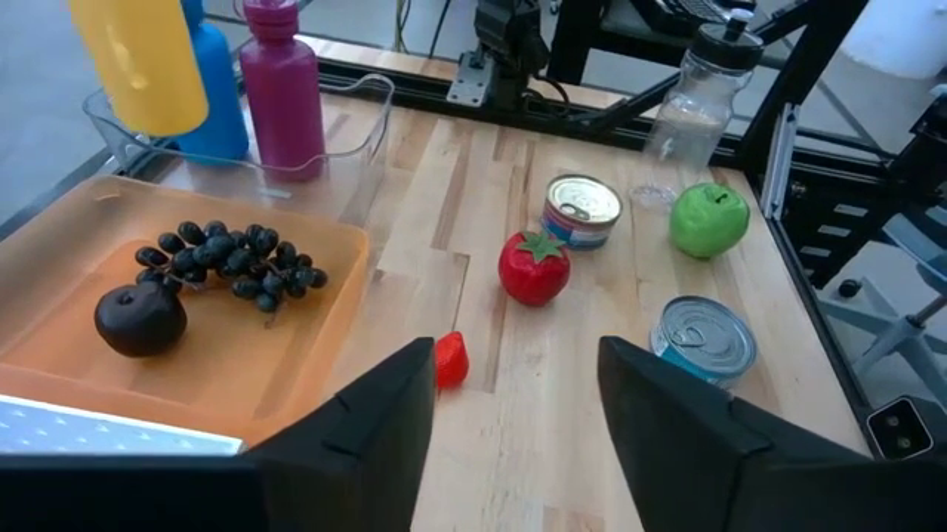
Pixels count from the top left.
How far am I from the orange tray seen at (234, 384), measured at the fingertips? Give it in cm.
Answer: About 33.0 centimeters
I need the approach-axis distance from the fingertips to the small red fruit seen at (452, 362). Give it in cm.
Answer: About 22.6 centimeters
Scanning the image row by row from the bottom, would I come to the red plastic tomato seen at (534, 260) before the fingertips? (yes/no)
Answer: No
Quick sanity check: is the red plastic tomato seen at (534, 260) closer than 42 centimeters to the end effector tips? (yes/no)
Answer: Yes
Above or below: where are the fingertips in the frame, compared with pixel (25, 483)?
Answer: Above
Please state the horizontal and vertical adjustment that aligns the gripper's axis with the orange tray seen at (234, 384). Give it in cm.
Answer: Left by 19.7 centimeters, then down by 15.2 centimeters
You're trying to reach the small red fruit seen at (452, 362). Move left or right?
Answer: Left
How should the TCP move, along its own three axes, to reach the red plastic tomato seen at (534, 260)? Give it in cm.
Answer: Right by 3.9 centimeters, then down by 8.1 centimeters, then forward by 30.3 centimeters
